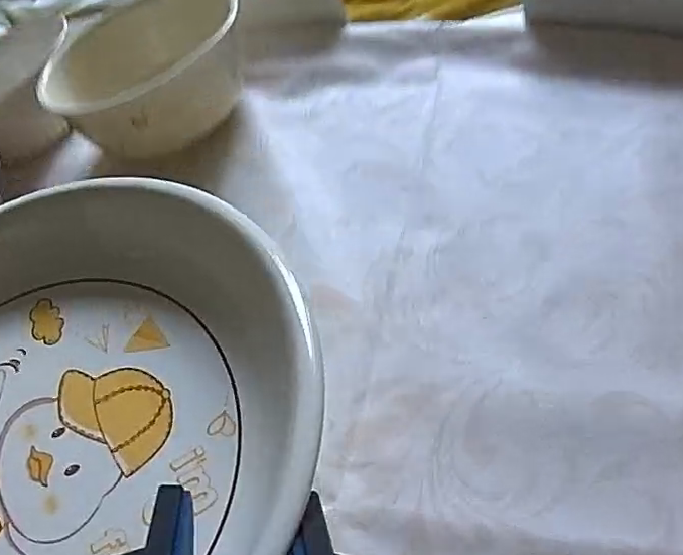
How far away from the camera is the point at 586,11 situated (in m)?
0.291

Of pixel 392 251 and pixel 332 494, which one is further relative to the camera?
pixel 392 251

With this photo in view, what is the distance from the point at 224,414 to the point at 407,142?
0.179m

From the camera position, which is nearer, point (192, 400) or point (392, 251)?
point (192, 400)

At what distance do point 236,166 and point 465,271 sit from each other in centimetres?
13.0

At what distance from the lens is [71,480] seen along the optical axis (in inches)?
5.72

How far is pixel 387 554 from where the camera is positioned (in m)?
0.179

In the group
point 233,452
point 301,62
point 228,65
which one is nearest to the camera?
point 233,452

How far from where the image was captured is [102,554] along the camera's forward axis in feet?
0.435

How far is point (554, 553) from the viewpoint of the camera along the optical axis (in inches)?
6.67

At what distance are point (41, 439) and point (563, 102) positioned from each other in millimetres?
266

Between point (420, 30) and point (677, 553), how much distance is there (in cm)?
28.5

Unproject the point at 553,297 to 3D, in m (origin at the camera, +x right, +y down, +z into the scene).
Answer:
(0.080, 0.006, 0.223)

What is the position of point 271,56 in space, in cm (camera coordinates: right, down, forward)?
(-3.7, -13.0, 34.7)

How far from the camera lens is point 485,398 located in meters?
0.205

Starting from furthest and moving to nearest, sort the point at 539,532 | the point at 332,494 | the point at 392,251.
1. the point at 392,251
2. the point at 332,494
3. the point at 539,532

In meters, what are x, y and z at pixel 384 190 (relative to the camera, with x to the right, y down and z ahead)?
(0.019, -0.038, 0.272)

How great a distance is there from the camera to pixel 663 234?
9.02 inches

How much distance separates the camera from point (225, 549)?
12.8cm

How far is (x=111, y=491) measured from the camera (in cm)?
14.2

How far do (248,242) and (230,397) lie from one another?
39mm

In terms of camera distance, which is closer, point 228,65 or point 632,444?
point 632,444

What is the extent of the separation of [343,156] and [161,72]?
13.0 cm
